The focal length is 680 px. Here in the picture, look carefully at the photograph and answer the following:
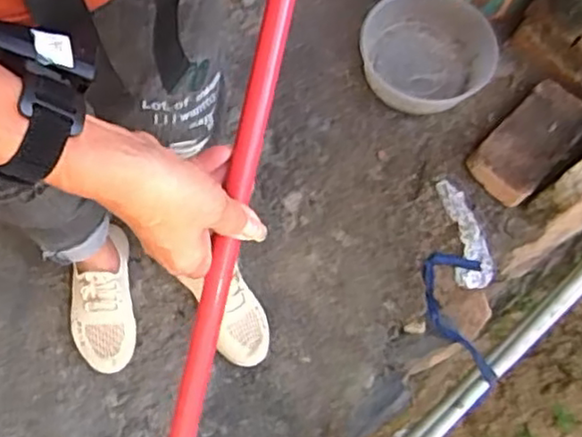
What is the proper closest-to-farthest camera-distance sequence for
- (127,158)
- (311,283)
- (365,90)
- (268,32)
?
(127,158) → (268,32) → (311,283) → (365,90)

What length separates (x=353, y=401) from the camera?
1.11 m

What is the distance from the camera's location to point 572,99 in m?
1.28

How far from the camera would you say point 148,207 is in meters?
0.40

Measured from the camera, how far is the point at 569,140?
4.111 feet

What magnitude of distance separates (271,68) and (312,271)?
741 millimetres

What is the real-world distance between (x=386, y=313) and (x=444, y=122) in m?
0.38

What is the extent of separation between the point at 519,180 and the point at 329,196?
0.32 m

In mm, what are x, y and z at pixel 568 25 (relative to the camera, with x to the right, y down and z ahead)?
(479, -335, 1239)

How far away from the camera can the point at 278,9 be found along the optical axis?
467mm

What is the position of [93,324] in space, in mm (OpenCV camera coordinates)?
(-314, 169, 1058)

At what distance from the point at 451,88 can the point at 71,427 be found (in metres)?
0.91

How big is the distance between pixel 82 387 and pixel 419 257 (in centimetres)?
60.6

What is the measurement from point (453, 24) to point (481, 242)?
0.46 m

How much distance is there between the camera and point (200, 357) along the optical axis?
0.48 m

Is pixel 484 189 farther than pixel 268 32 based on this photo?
Yes

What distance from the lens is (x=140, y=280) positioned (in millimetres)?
1129

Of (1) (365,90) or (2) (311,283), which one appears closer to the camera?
(2) (311,283)

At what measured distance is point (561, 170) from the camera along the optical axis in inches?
47.92

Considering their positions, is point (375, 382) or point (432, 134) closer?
point (375, 382)

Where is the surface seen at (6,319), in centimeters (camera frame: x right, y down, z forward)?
(-46.6, 16.5, 108.0)

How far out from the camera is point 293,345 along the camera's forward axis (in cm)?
113.1

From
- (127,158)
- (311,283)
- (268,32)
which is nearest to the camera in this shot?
(127,158)
